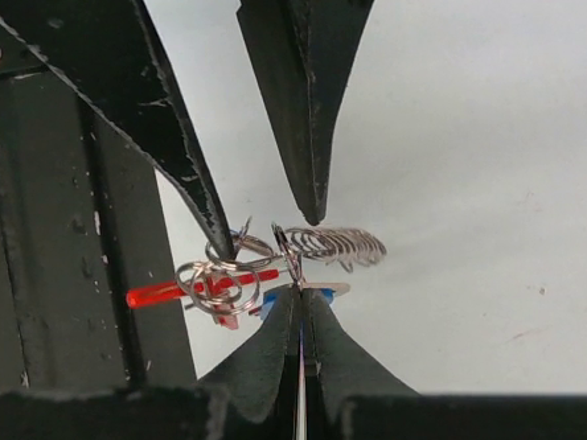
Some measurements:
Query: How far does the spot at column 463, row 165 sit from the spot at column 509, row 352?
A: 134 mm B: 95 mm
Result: A
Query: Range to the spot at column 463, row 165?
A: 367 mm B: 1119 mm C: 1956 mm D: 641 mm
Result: A
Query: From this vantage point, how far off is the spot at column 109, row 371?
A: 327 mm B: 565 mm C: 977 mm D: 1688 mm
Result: A
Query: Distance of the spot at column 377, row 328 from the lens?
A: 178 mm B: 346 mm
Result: B
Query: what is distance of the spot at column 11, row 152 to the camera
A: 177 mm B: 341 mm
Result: B
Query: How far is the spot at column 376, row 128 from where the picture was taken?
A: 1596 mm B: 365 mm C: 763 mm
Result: B
